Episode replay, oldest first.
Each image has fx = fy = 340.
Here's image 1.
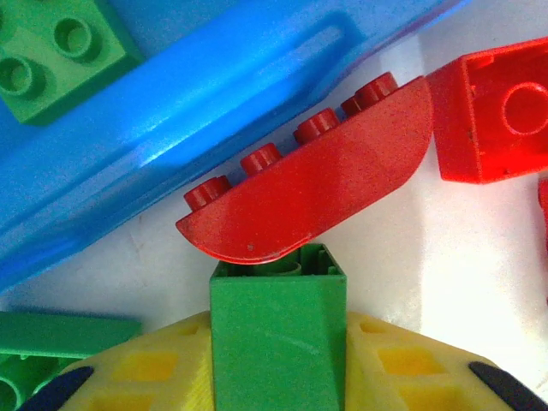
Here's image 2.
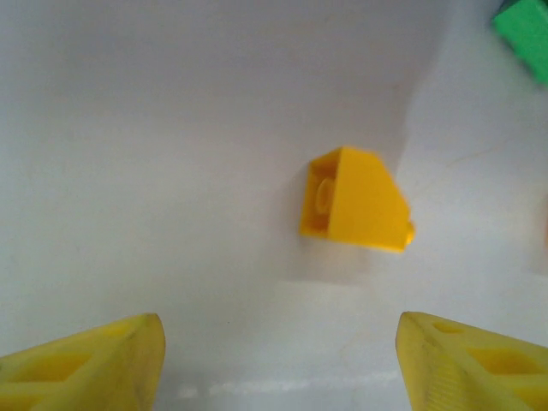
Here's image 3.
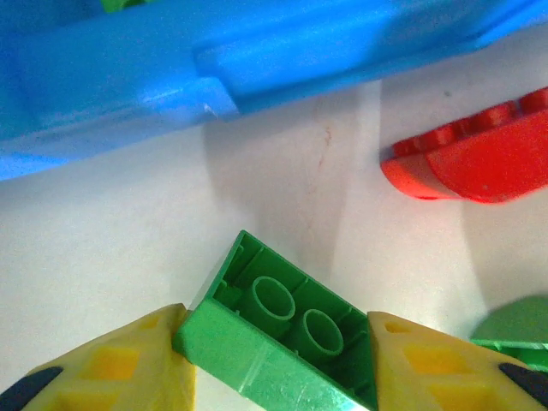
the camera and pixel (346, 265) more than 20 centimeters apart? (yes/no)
No.
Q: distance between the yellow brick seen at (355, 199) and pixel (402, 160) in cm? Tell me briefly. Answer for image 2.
That's roughly 5.3 centimeters.
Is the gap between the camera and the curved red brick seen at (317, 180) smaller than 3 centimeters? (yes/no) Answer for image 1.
No.
